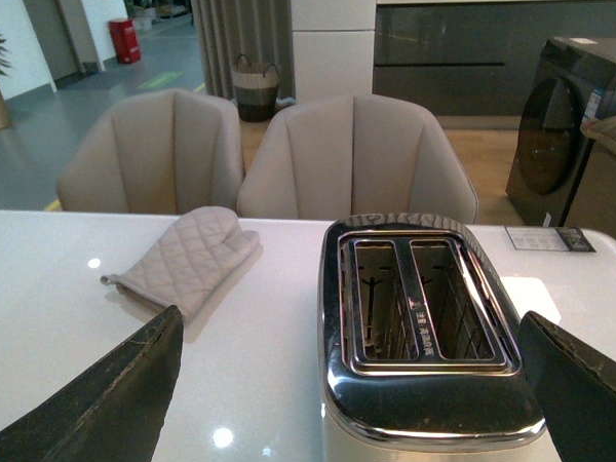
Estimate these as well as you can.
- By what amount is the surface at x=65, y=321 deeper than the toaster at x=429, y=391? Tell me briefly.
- 328 millimetres more distance.
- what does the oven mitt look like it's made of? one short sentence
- it looks like quilted fabric.
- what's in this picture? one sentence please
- a shiny two-slot toaster and a grey quilted oven mitt sit on a white table, with two beige chairs and some cabinets behind it and dark gripper fingers at the lower edges.
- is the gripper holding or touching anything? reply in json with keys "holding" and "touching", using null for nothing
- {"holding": null, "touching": null}
